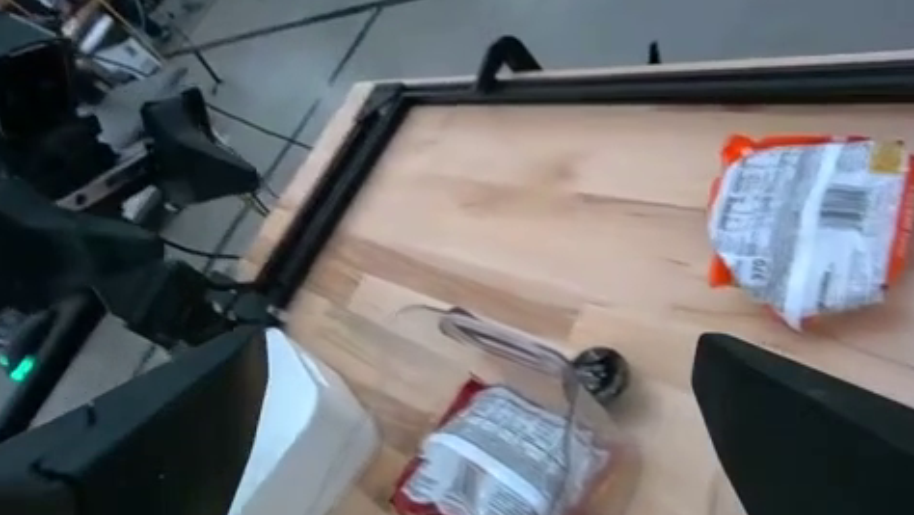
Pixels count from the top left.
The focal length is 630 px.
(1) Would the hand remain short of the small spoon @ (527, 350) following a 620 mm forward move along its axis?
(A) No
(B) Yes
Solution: A
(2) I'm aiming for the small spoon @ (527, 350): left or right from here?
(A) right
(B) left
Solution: A
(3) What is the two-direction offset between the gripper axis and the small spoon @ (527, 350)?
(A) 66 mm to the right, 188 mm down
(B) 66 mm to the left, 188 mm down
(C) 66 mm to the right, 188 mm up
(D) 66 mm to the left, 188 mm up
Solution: A
